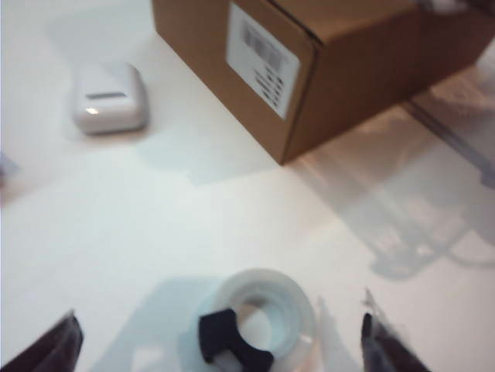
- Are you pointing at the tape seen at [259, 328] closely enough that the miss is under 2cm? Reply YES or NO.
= NO
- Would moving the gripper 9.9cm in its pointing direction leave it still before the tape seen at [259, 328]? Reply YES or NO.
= NO
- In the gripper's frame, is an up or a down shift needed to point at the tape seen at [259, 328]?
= down
